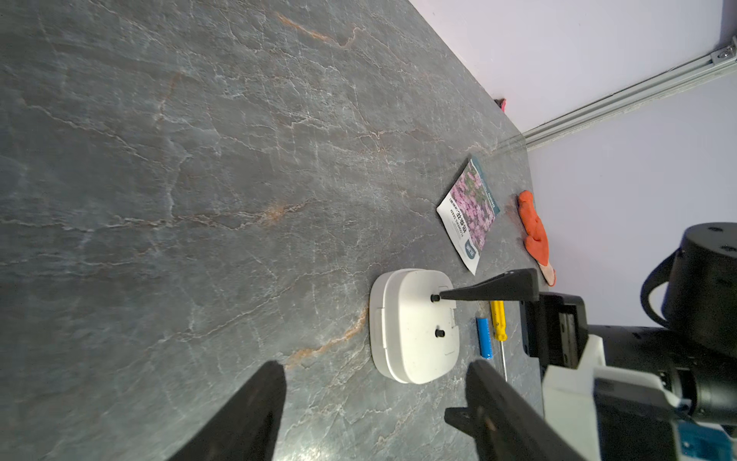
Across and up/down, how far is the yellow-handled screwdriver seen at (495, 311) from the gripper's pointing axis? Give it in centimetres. 18.6 cm to the right, 19.3 cm down.
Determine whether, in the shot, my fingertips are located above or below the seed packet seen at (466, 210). Below.
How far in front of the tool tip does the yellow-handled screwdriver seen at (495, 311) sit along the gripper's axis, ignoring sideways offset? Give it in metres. 0.232 m.
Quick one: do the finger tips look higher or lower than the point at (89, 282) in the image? Lower.
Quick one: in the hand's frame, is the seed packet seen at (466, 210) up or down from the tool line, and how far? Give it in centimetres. 6.5 cm down.
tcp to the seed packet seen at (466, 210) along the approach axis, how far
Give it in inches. 11.5 in.
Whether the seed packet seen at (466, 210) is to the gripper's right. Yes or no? Yes.
